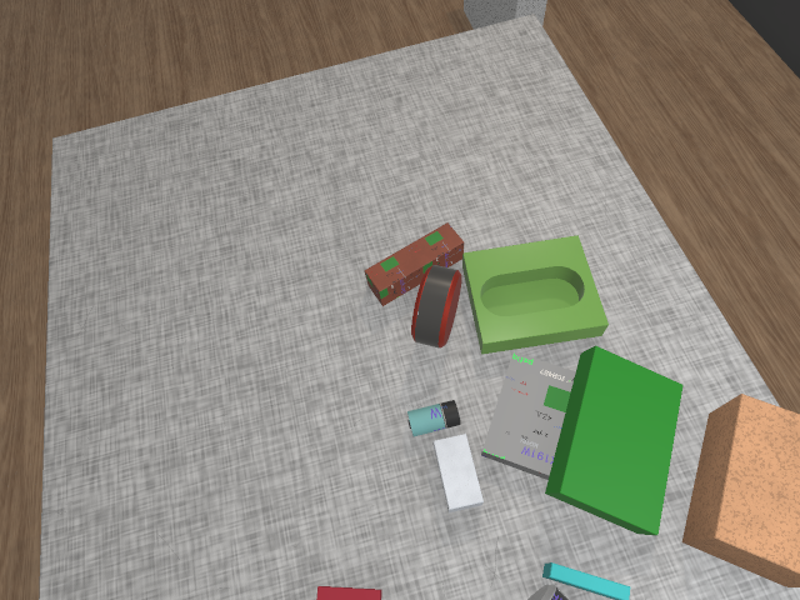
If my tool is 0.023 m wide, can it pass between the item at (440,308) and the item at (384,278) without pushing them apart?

No.

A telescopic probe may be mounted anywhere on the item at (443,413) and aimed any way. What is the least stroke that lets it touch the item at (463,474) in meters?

0.012

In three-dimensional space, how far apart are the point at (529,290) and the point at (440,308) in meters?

0.141

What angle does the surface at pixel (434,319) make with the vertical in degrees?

46

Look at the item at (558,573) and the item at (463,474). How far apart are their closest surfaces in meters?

0.073

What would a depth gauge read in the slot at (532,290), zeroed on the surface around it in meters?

0.028

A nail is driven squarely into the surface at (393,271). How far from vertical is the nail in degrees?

0

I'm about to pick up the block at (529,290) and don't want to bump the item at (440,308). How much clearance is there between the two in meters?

0.010

